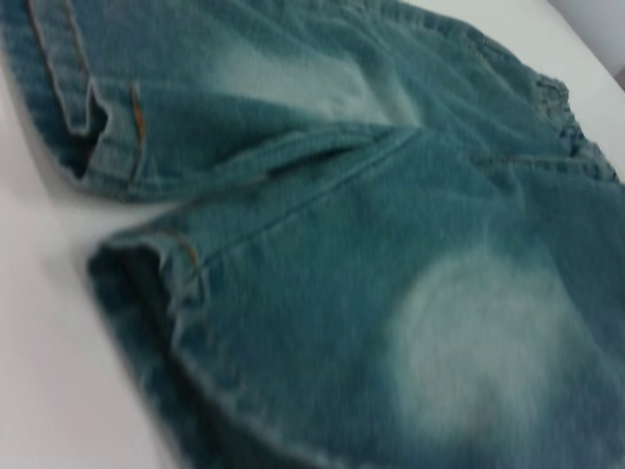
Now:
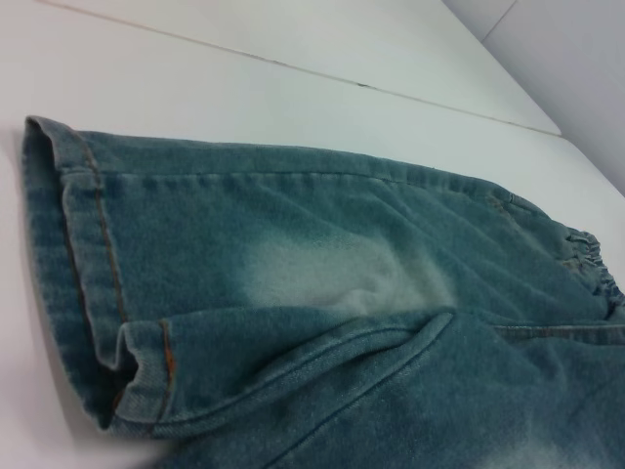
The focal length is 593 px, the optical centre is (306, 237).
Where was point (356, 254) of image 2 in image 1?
[327, 74]
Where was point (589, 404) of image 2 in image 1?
[544, 225]
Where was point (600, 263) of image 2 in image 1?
[567, 110]
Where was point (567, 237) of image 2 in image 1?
[538, 82]
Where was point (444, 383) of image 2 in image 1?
[407, 187]
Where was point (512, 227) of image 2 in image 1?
[484, 67]
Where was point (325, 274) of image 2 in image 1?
[295, 88]
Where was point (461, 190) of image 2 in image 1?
[435, 28]
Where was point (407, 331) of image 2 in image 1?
[373, 138]
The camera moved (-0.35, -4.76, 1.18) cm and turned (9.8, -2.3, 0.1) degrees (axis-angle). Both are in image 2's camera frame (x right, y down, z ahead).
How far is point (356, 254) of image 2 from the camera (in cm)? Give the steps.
In image 1: (327, 74)
Lens distortion: small
Corrected for the turn = (327, 74) rotated by (-9.8, 2.3, -0.1) degrees = (350, 179)
Disparity in y = 179 - 254 = -75 px
Pixels from centre = 179 - 237 = -58 px
Depth = (focal length * move down - pixels from centre * move ahead) / disparity = (593 * (-4.76) - (-58) * 1.18) / (-75) = (-2822.68 - (-68.44)) / (-75) = -2754.24 / (-75) = 36.7 cm
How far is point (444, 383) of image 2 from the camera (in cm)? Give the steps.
In image 1: (407, 187)
Lens distortion: small
Corrected for the turn = (407, 187) rotated by (-9.8, 2.3, -0.1) degrees = (432, 288)
Disparity in y = 288 - 383 = -95 px
Pixels from centre = 288 - 237 = 51 px
Depth = (focal length * move down - pixels from centre * move ahead) / disparity = (593 * (-4.76) - 51 * 1.18) / (-95) = (-2822.68 - 60.18) / (-95) = -2882.86 / (-95) = 30.3 cm
